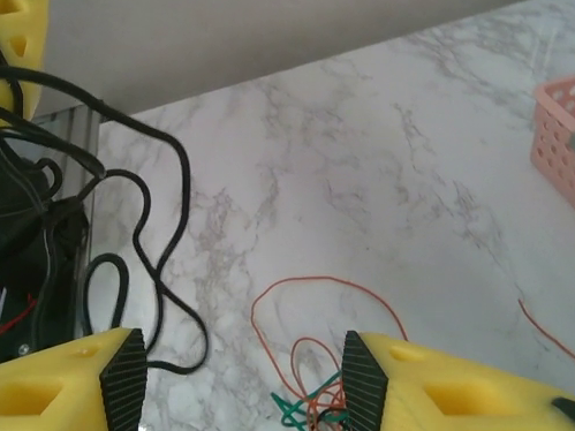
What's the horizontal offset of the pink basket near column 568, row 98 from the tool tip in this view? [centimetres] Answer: About 28.3 centimetres right, I think.
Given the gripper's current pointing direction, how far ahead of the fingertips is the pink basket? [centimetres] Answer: About 31.9 centimetres.
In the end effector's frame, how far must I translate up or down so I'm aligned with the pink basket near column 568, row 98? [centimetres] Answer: You'd move 3.8 centimetres down.
